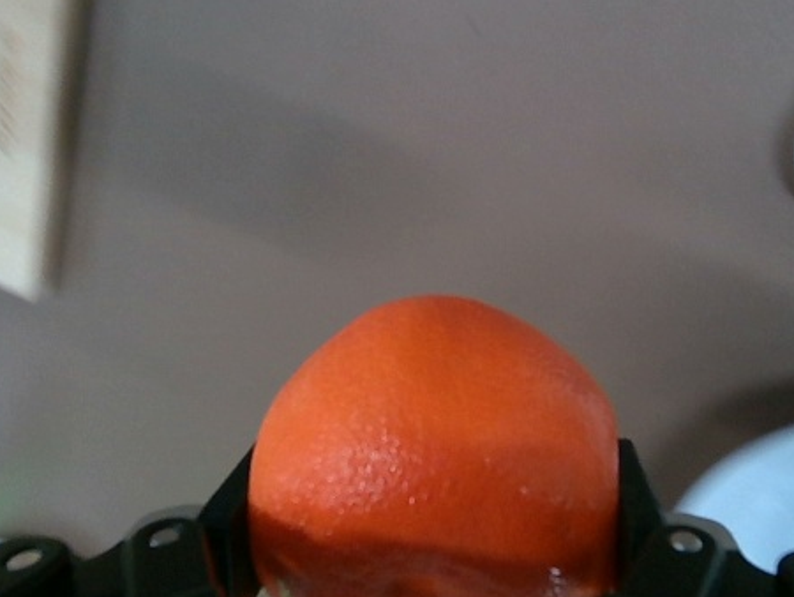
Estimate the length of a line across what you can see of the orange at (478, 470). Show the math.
Actual size ≈ 6.9 cm
Edge pixels: (251, 470), (616, 470)
Apparent size = 616 - 251 = 365 px
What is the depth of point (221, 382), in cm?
41.6
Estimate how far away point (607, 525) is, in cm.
12.7
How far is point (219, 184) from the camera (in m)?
0.372
